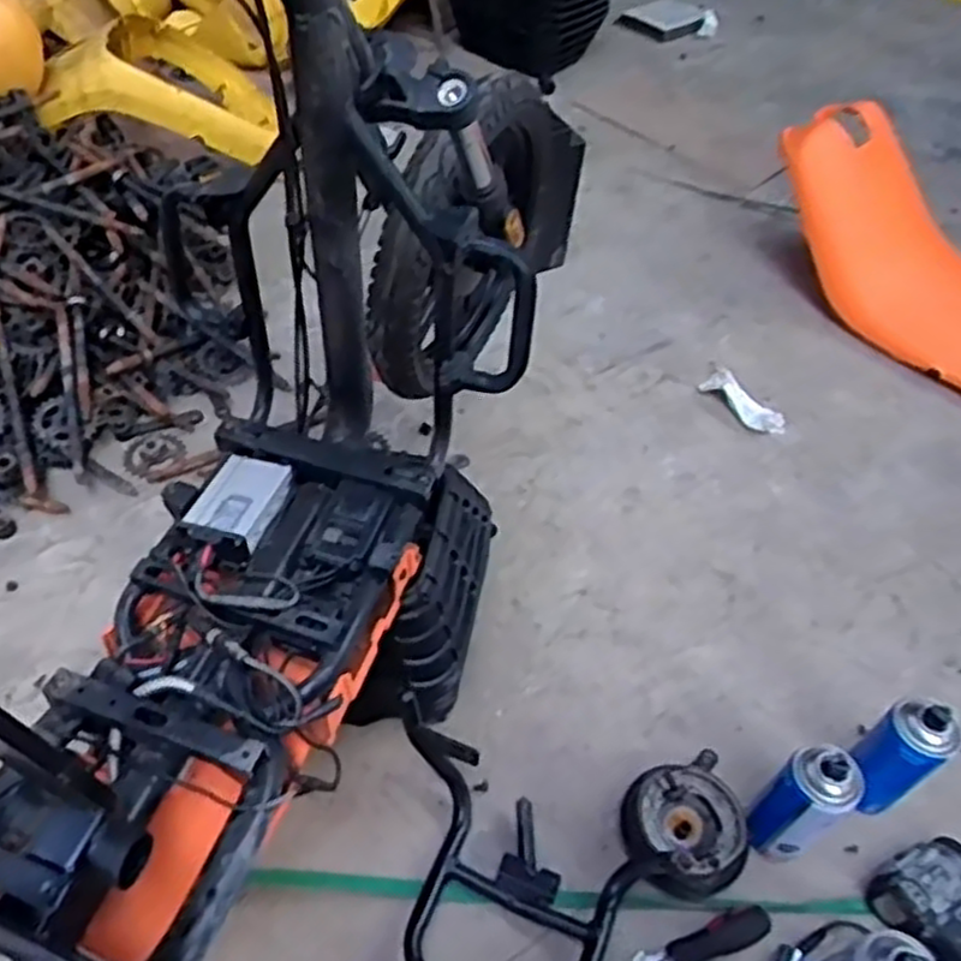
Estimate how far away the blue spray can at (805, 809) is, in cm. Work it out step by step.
Endpoints: (750, 843), (853, 758)
Real span ≈ 13.3 cm
Apparent span = √((853 - 750)² + (843 - 758)²) = 134 px
Focal length ≈ 860 px
Depth = focal length · real span / apparent span = 860 · 13.3 / 134 = 85.4 cm
